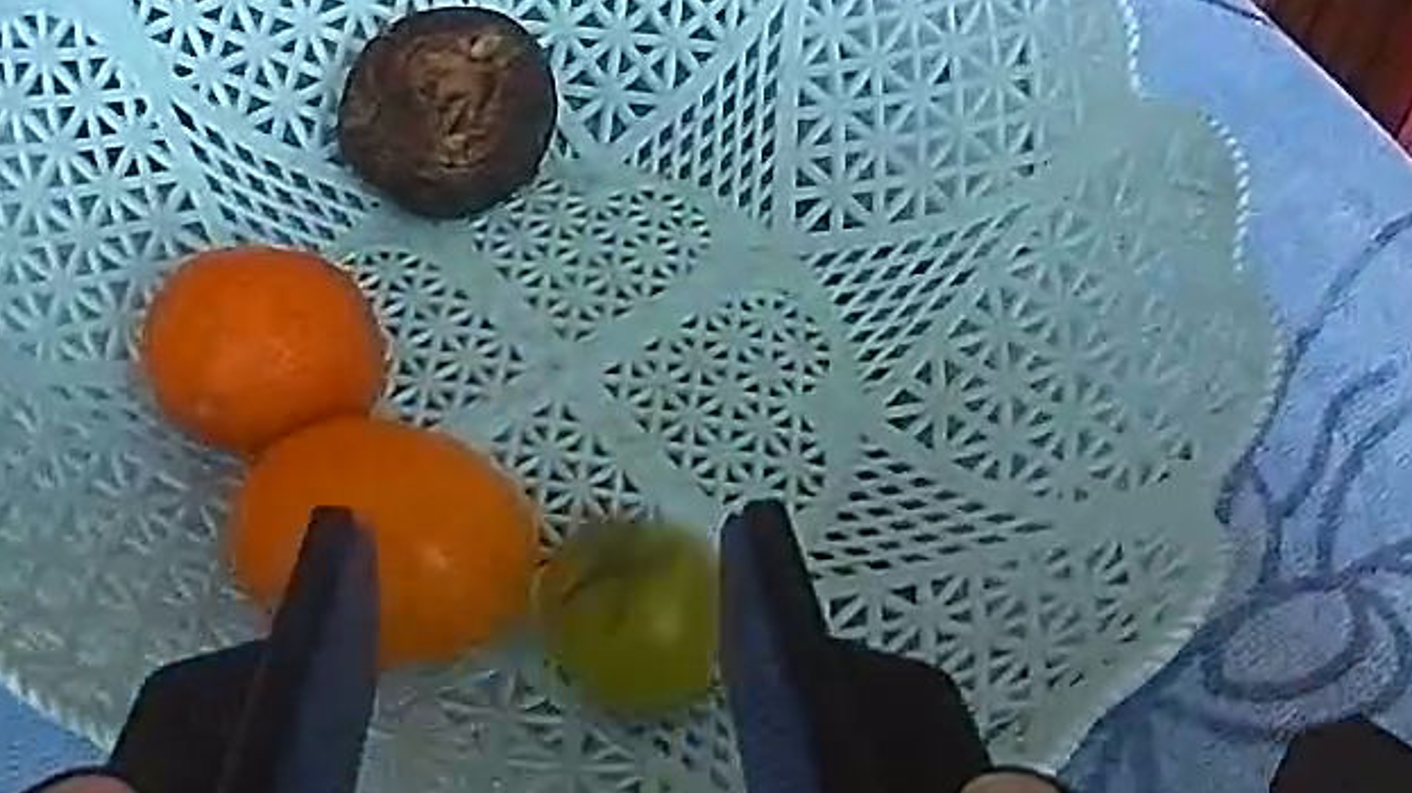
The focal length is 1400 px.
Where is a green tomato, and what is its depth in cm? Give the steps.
Location: (631, 590)
Edge pixels: (625, 519), (625, 717)
Size in the image = 717 - 519 = 198 px
True size: about 2.8 cm
Distance from the camera = focal length * true size / size in the image = 1400 * 2.8 / 198 = 19.8 cm
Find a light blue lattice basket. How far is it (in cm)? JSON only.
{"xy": [857, 241], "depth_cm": 26.2}
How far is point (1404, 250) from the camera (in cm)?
28.8
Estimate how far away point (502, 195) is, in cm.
26.4
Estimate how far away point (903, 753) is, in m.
0.09
